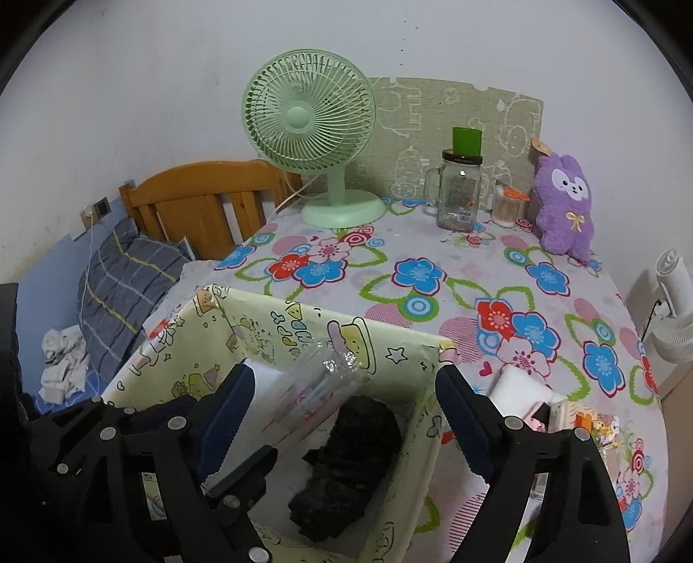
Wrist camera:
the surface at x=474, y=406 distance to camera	7.8 cm
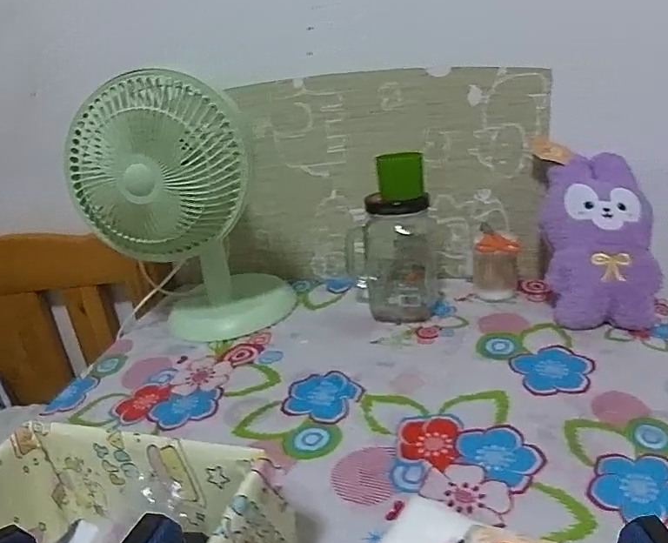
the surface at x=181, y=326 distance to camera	64.8 cm
